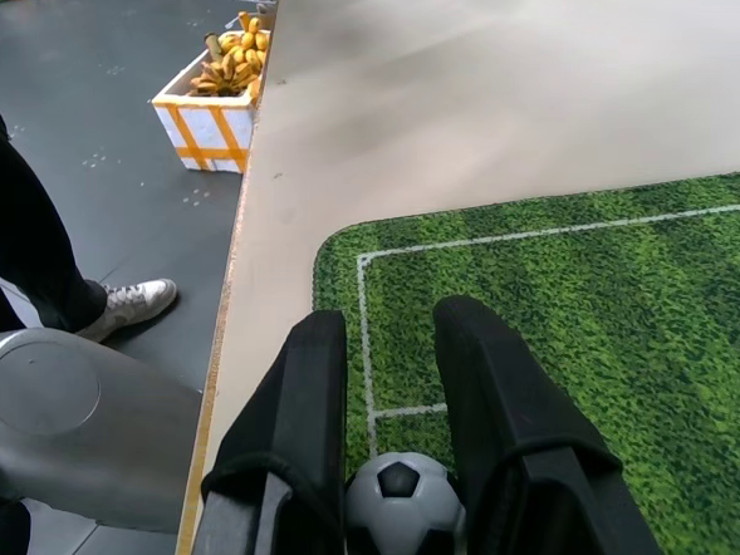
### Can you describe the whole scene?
A gripper with black fingers has a small soccer ball between its jaws, above a pale tabletop partly covered by a mat printed like a sports field. On the grey floor beyond the table's edge is a white box with orange tape, filled with bananas. At the left, a person's leg in dark trousers and a light-coloured shoe can be seen near a grey, rounded object.

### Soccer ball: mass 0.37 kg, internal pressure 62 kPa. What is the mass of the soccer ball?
The soccer ball has a mass of 0.37 kg.

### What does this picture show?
A black two-fingered gripper holds a small black-and-white ball over a table with a green, grass-patterned mat on it.

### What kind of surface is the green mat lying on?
It is lying on a pale, flat tabletop.

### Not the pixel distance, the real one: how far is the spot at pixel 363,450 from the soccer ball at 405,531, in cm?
4.2 centimeters

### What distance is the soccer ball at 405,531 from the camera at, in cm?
7.1 centimeters

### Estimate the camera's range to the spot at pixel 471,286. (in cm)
14.0 centimeters

